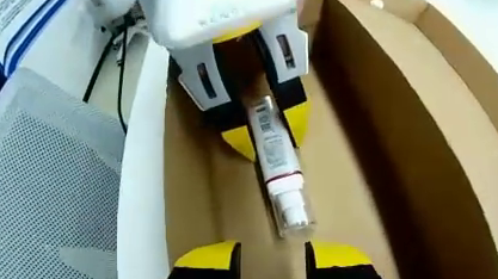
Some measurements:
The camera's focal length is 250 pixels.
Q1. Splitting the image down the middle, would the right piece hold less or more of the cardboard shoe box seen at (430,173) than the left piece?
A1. More.

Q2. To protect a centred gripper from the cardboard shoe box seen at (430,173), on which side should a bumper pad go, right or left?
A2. Right.

